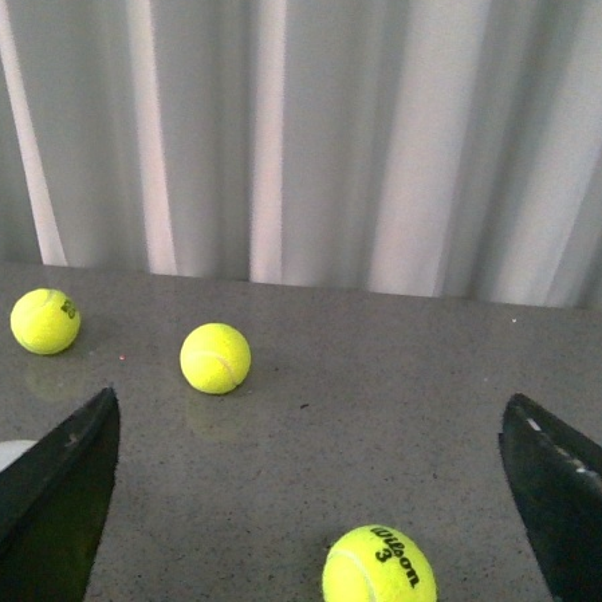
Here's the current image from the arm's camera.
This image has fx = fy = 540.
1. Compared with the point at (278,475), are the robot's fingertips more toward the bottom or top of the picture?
Top
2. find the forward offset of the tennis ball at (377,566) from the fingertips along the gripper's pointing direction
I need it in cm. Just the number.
10.7
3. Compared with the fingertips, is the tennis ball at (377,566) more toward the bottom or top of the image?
Bottom
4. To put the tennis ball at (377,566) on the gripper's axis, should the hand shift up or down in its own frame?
down
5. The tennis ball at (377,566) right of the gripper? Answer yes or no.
Yes
